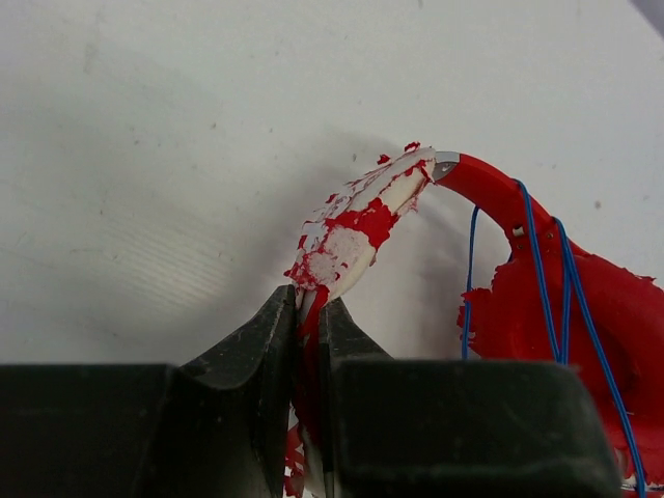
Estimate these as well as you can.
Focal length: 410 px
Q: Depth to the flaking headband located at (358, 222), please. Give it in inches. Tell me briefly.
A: Roughly 5.6 in.
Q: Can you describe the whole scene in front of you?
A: My dark gripper fingers are closed around a curved, worn band whose red covering is peeling away to show a whitish layer underneath. The band continues to the right into a red part with torn edges and blue cord wrapped around it. Behind it is a plain, pale surface with small specks on it.
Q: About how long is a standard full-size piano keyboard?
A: A standard 88-key piano keyboard is a little over 1.2 metres long.
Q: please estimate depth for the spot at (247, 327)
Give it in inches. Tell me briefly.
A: Estimated at 4.2 in.
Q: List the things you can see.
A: I can see my black gripper fingers, a peeling red and white band with a torn red part attached, blue cord and a pale speckled surface.
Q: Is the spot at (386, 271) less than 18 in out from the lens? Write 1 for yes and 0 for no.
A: 1
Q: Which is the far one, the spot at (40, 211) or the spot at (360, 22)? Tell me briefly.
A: I'd go with the spot at (360, 22).
